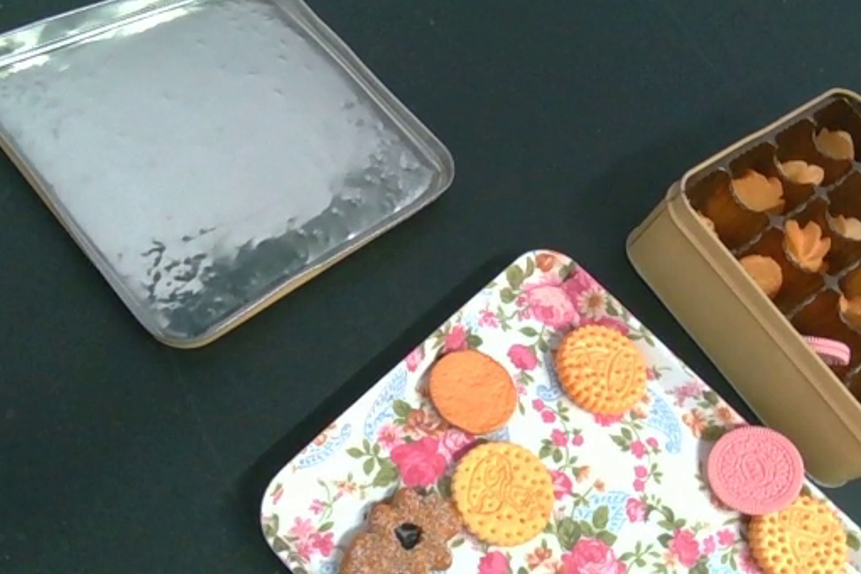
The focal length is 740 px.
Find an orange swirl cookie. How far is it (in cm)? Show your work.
Location: (503, 495)
Opposite edges: (502, 443), (502, 544)
Span in the image = 544 - 443 = 101 px
True span ~ 4.6 cm
Distance from the camera = focal length * true span / span in the image = 740 * 4.6 / 101 = 33.7 cm
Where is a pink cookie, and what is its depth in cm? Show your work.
Location: (752, 465)
Opposite edges: (722, 437), (788, 504)
Span in the image = sqrt((788 - 722)**2 + (504 - 437)**2) = 94 px
True span ~ 4.5 cm
Distance from the camera = focal length * true span / span in the image = 740 * 4.5 / 94 = 35.4 cm
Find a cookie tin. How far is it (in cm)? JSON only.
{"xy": [210, 140], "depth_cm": 37.4}
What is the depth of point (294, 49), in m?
0.414
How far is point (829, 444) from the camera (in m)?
0.371
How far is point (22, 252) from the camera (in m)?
0.325
